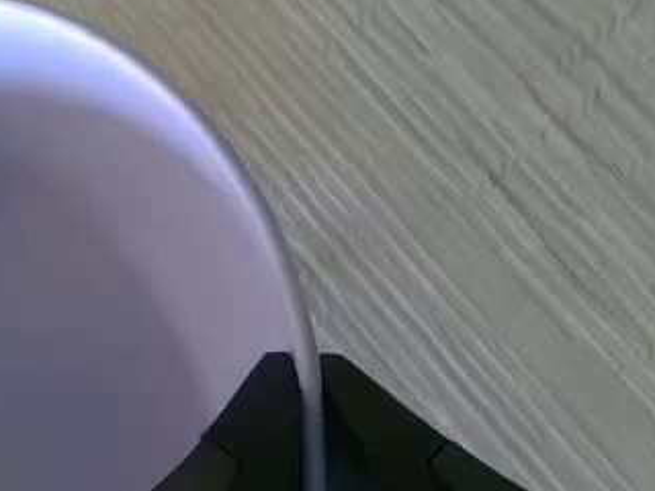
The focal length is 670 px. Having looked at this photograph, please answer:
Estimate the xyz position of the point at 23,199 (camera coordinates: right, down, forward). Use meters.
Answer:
(-0.059, -0.009, 0.122)

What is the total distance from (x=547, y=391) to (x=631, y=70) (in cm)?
8.2

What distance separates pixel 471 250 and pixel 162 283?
84 millimetres

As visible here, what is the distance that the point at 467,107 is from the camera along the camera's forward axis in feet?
0.58

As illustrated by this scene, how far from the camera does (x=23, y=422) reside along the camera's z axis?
121mm

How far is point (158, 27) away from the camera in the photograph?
0.625 ft

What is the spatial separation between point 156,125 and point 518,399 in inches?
4.31

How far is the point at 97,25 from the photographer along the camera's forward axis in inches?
7.57

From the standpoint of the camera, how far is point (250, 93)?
0.600 feet

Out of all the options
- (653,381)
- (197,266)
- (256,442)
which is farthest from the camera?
(653,381)

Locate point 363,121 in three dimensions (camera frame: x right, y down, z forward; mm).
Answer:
(9, -32, 178)

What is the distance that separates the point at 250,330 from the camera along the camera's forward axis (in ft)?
0.37

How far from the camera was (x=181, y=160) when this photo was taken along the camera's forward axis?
0.11m

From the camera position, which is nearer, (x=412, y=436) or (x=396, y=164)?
(x=412, y=436)

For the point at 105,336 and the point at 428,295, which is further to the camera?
the point at 428,295

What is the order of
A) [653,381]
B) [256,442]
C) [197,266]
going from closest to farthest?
[256,442] → [197,266] → [653,381]

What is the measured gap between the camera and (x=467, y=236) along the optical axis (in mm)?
172

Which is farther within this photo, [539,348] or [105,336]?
[539,348]

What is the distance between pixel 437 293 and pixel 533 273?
0.077 feet

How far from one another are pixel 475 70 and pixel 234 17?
0.07 metres

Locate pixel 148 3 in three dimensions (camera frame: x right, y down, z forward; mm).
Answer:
(-53, -71, 192)

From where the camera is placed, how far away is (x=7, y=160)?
0.396 ft
